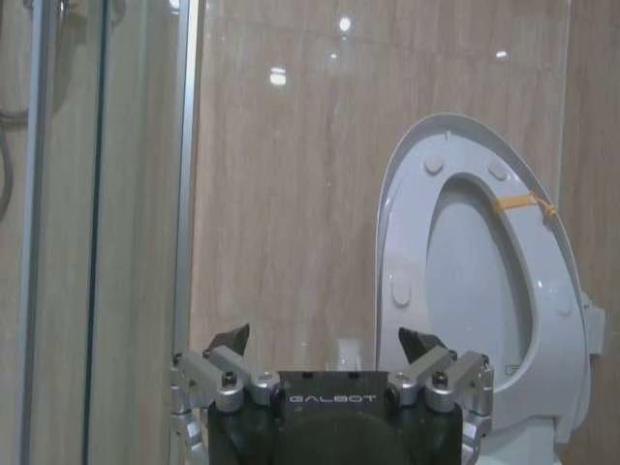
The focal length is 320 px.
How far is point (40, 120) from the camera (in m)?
0.36
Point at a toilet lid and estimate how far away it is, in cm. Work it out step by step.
Position in the image: (475, 273)
Endpoints: (376, 272), (575, 272)
Span in pixels = 575 - 376 = 199 px
Real span ≈ 35.7 cm
Distance from the camera = focal length * real span / span in pixels = 320 * 35.7 / 199 = 57.4 cm
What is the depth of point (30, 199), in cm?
33.9
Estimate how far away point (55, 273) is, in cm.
71.0
